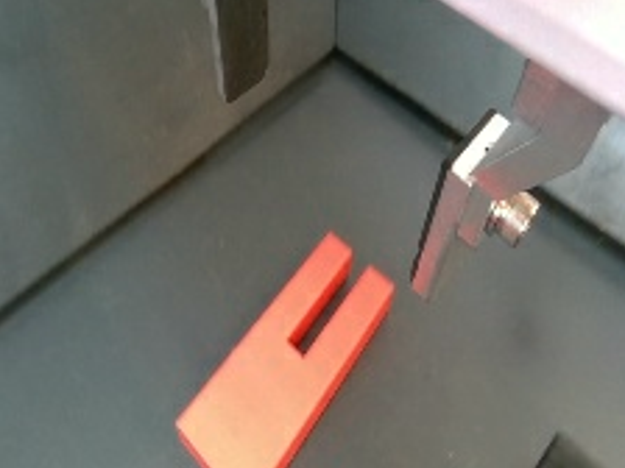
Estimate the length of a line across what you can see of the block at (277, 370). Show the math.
Real size ≈ 4.2 cm
Edge pixels: (238, 344), (326, 402)
Apparent size = √((326 - 238)² + (402 - 344)²) = 105 px
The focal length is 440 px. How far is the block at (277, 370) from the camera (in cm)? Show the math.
Distance = focal length × real size / apparent size = 440 × 4.2 / 105 = 17.6 cm
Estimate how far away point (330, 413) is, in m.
0.19
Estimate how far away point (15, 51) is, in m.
0.21
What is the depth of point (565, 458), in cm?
15.0
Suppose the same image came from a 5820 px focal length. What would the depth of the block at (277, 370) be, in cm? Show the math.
Distance = focal length × real size / apparent size = 5820 × 4.2 / 105 = 232.8 cm
